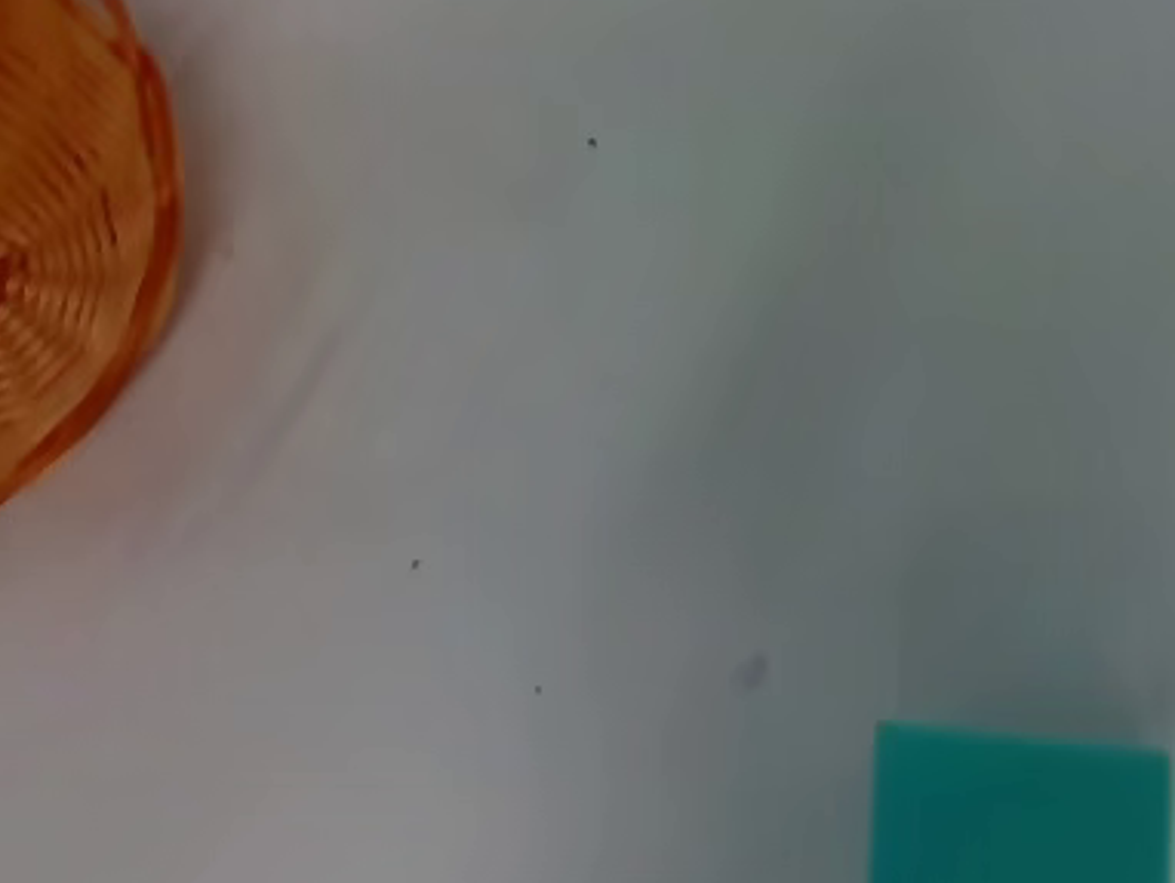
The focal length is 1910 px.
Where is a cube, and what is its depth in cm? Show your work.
Position in the image: (1022, 838)
Opposite edges: (868, 830), (1170, 830)
Span in the image = 1170 - 868 = 302 px
True span ≈ 4.3 cm
Depth = focal length × true span / span in the image = 1910 × 4.3 / 302 = 27.2 cm
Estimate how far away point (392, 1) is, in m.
0.355
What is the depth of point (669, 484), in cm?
33.5
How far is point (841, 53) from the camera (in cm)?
34.3
